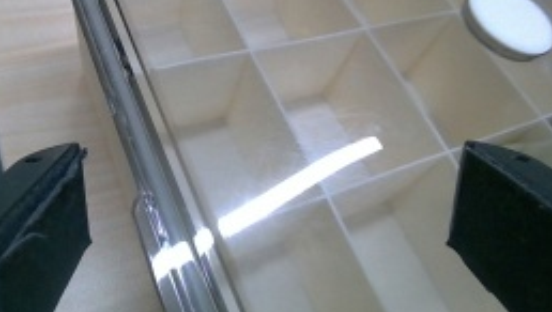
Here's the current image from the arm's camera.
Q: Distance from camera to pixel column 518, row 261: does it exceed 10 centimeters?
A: No
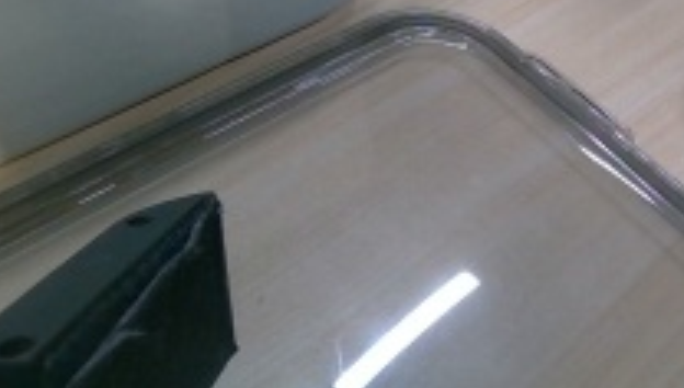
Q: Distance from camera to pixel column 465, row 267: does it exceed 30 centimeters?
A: No
